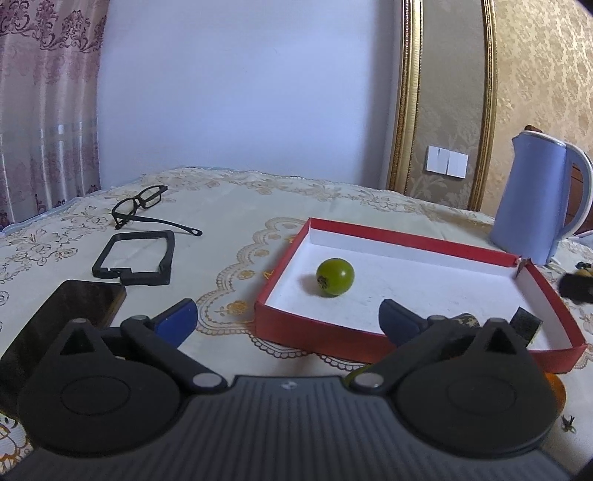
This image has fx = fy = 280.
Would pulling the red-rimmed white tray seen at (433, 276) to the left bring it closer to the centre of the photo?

yes

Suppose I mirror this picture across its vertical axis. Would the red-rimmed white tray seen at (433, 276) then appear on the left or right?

left

